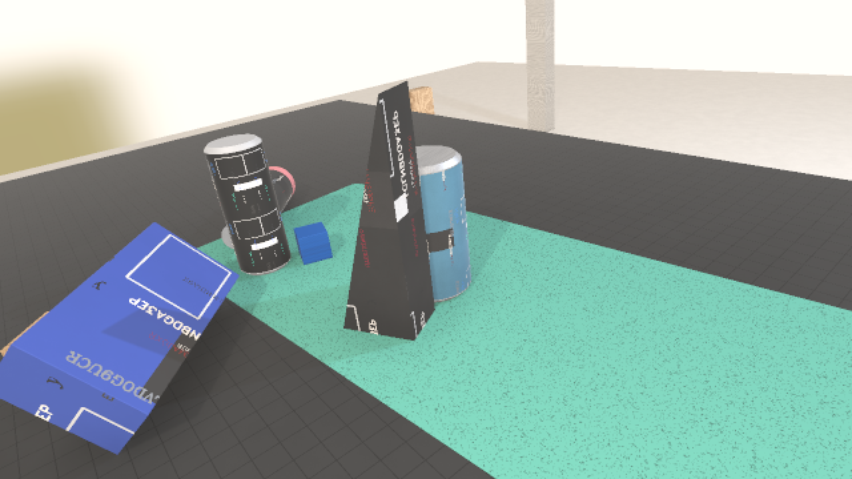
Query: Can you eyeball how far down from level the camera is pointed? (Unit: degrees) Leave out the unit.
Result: 26
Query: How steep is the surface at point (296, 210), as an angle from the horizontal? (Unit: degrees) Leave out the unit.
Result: 0
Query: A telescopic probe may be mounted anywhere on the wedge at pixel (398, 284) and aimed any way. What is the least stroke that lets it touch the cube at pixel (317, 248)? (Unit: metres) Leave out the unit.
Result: 0.100
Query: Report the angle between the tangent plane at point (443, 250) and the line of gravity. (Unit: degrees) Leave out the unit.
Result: 0
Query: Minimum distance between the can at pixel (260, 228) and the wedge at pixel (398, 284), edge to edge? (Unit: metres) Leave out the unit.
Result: 0.120
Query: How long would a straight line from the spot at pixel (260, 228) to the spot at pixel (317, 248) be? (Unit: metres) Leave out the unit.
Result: 0.061
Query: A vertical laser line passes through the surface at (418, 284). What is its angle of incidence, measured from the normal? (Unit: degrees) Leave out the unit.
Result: 90
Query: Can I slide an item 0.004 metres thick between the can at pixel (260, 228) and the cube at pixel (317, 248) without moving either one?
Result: yes
